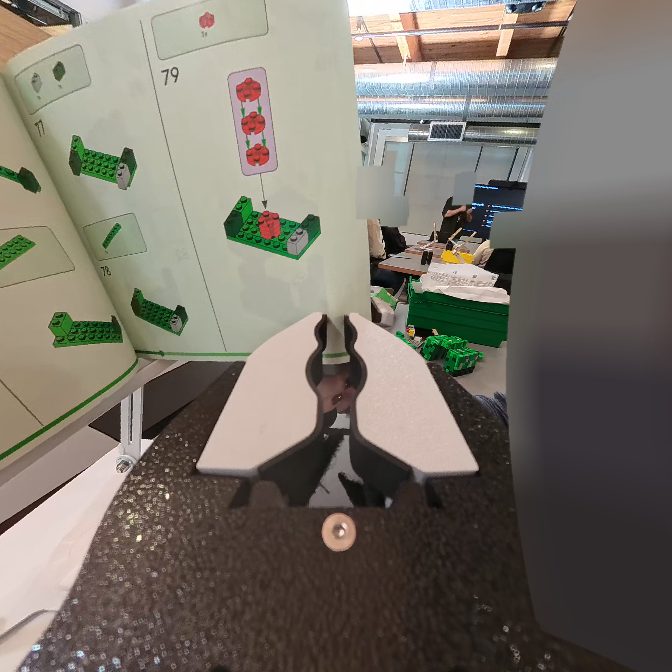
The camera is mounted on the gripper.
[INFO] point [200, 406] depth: 7.9 centimetres
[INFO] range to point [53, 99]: 14.0 centimetres
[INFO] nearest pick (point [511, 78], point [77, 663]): point [77, 663]
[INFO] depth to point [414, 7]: 227.9 centimetres
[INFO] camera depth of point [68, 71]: 13.2 centimetres
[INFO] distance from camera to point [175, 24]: 11.3 centimetres
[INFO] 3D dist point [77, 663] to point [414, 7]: 357.3 centimetres
